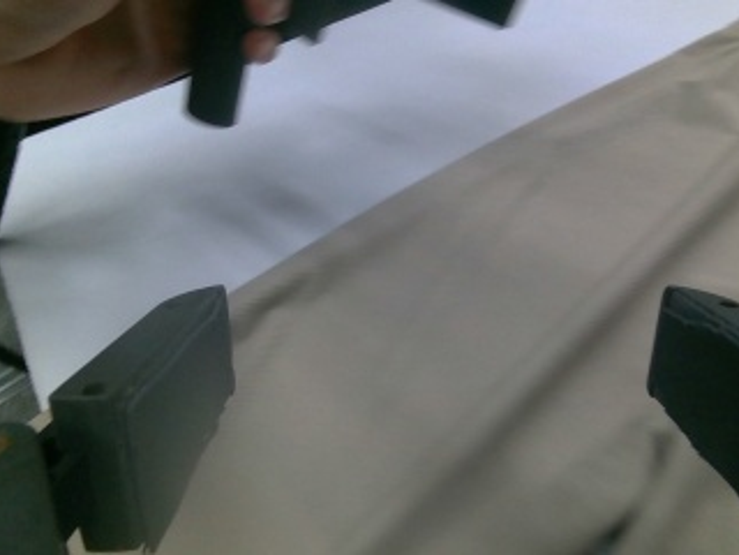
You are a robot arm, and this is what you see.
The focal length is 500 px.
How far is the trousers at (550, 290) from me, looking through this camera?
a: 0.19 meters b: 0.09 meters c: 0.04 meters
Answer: a
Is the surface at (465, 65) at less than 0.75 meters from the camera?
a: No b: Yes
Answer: b
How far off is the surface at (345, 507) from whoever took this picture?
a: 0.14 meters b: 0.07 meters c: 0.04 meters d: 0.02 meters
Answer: a
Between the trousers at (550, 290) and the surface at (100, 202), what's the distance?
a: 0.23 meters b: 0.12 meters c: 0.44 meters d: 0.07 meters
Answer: a
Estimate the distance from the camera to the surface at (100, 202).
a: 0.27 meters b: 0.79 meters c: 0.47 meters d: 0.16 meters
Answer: a
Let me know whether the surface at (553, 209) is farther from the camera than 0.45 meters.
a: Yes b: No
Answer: b
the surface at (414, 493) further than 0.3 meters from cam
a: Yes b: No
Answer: b
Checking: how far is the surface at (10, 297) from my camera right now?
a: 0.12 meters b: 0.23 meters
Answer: b
